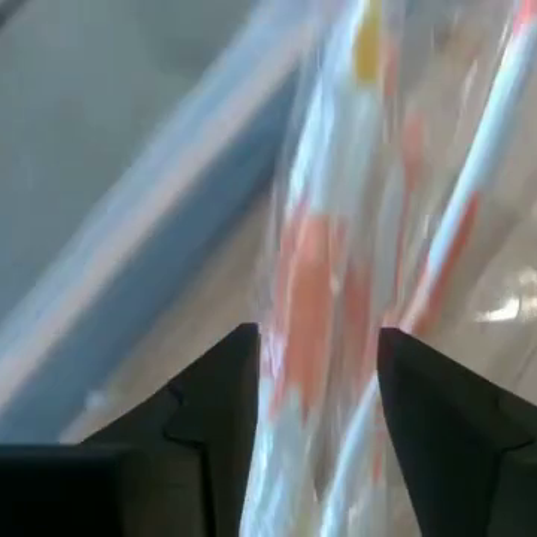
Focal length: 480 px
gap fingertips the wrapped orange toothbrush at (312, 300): 3.3 cm.
